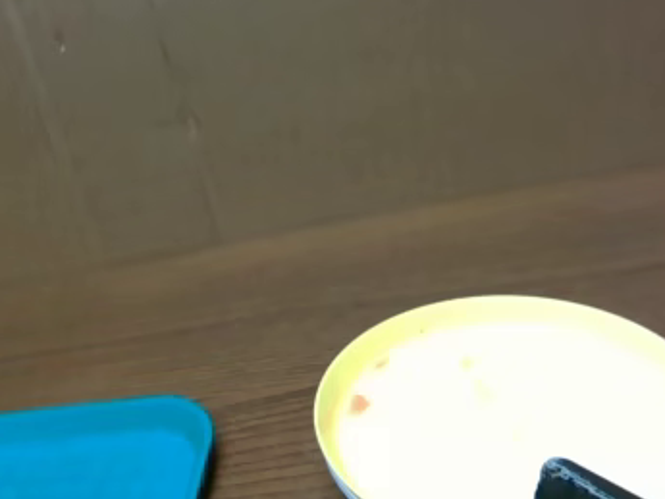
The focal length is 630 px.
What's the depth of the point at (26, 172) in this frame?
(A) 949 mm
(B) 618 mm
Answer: (B) 618 mm
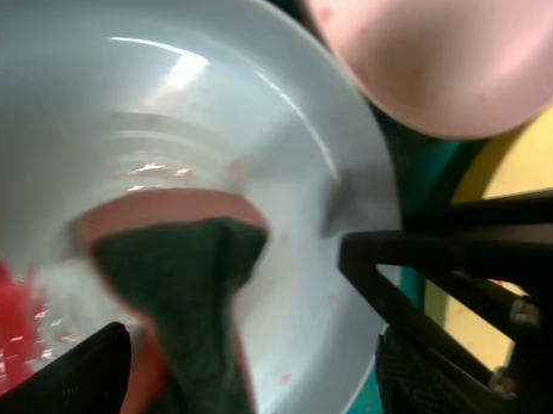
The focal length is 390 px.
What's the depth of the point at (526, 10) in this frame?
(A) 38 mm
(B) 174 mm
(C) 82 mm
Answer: (B) 174 mm
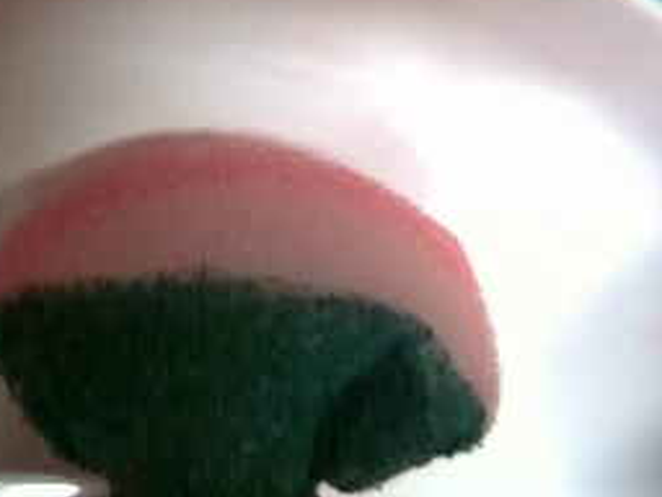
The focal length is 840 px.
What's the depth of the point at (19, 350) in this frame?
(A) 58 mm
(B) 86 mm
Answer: (B) 86 mm
